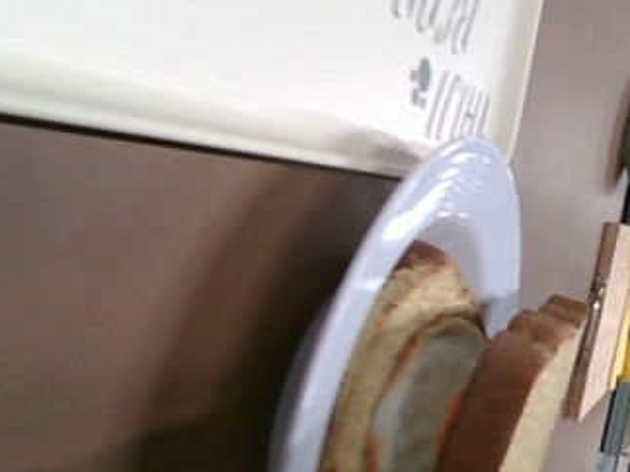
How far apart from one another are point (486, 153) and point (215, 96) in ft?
0.409

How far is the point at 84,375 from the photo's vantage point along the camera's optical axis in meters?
0.166

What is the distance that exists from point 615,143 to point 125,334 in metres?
0.705

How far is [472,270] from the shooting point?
0.313 metres

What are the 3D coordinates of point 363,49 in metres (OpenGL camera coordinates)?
(0.016, 0.060, -0.247)

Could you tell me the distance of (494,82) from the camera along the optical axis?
36.8cm

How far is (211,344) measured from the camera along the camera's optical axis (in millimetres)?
204

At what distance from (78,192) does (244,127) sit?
0.054 meters

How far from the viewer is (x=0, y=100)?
0.436 ft

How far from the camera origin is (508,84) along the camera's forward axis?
0.376 metres

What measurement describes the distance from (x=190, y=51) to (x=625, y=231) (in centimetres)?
80.1

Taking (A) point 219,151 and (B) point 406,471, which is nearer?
(A) point 219,151

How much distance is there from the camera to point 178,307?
189 millimetres

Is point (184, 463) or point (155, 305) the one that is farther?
point (184, 463)

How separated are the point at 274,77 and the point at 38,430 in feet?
0.345

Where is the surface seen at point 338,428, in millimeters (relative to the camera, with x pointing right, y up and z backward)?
(7, -58, -225)

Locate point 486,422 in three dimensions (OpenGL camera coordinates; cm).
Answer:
(5.0, -5.4, -21.4)

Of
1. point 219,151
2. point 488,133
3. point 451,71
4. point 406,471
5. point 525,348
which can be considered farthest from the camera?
point 488,133

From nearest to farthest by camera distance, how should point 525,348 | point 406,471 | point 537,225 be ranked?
point 525,348 < point 406,471 < point 537,225

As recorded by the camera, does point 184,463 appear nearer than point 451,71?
Yes

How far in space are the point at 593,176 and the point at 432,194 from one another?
0.500 metres

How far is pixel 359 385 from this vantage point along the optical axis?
0.233 metres

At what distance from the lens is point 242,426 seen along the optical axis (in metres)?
0.224
